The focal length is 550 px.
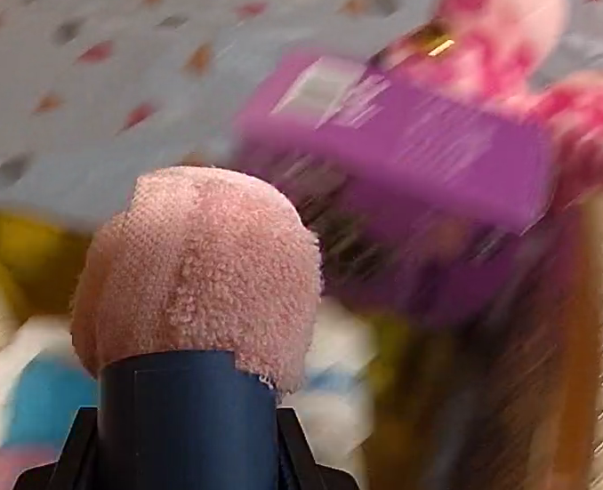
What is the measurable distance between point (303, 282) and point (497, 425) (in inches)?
4.91

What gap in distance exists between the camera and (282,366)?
101 mm

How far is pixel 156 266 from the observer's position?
9.9 centimetres

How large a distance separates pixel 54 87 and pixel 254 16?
0.180 meters

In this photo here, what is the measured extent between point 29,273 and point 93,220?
0.053 meters

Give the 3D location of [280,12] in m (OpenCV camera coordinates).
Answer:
(-0.011, -0.201, 0.445)

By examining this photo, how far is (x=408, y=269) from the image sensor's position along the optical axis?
225 millimetres

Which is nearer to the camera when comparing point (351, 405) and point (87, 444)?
point (87, 444)

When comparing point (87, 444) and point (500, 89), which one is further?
point (500, 89)

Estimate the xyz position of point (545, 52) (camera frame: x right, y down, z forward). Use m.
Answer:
(0.138, -0.104, 0.266)

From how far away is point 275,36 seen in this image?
41.8 centimetres

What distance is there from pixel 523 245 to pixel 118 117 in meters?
0.296

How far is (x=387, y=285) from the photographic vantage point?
237 millimetres

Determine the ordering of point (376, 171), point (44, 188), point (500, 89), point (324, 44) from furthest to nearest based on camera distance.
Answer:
point (324, 44), point (44, 188), point (500, 89), point (376, 171)

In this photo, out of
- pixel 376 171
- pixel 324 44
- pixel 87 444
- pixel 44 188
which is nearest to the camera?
pixel 87 444

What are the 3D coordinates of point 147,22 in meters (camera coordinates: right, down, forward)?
(-0.129, -0.201, 0.445)

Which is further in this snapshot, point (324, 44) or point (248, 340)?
point (324, 44)

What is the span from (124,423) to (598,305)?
5.76 inches

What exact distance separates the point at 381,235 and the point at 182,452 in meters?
0.149

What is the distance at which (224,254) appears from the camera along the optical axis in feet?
0.334

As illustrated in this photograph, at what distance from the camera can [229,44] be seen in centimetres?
40.8

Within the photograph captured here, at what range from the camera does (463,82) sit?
252mm

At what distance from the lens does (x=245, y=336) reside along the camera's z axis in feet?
0.318
